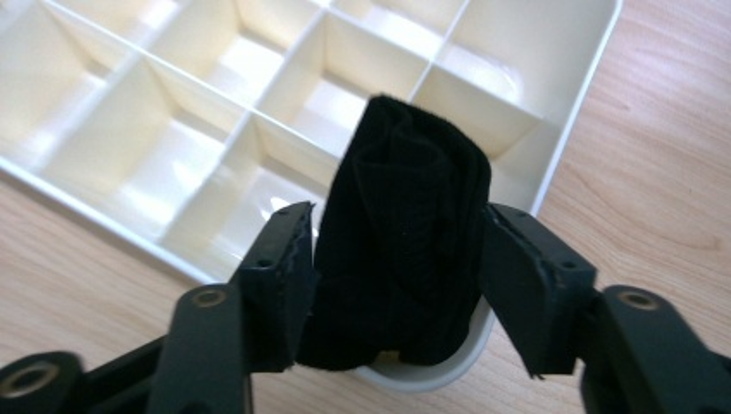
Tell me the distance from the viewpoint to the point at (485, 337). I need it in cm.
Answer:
11.4 cm
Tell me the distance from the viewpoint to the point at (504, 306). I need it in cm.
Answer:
8.5 cm
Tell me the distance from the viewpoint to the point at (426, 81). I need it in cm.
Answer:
18.3 cm
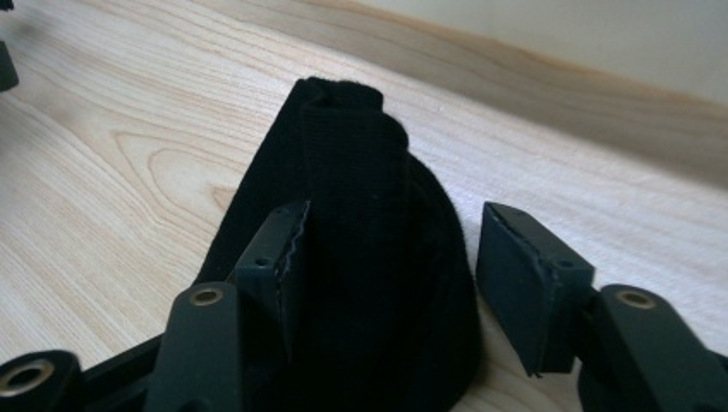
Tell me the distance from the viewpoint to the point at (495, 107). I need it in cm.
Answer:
12.6 cm
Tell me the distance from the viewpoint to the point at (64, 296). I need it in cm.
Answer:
16.7 cm
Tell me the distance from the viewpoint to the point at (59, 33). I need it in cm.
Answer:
22.1 cm
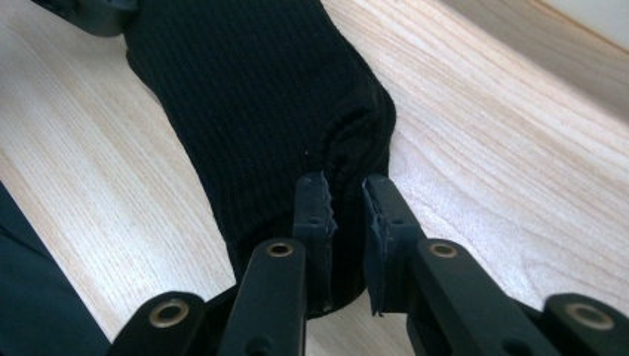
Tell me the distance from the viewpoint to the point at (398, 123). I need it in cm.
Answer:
13.1 cm
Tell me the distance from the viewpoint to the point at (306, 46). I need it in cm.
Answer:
11.7 cm
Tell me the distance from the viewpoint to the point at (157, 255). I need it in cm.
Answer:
13.6 cm
